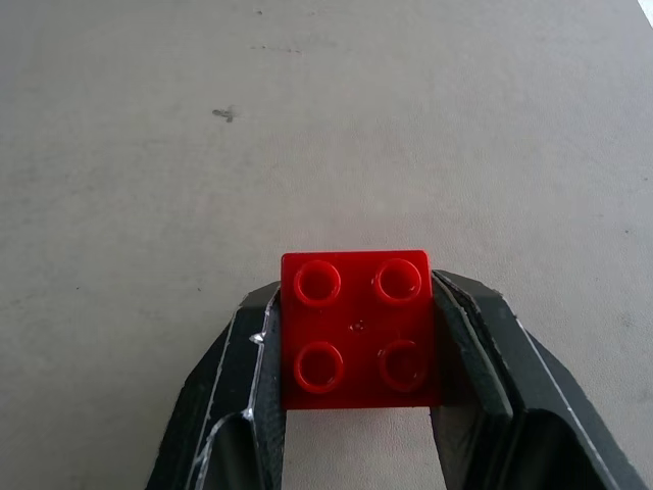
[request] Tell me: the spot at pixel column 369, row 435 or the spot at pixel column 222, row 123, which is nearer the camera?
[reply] The spot at pixel column 369, row 435
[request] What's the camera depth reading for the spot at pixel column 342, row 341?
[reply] 0.078 m
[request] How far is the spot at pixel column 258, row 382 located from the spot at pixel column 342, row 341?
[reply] 0.021 m
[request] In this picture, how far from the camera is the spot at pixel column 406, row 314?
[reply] 0.079 m
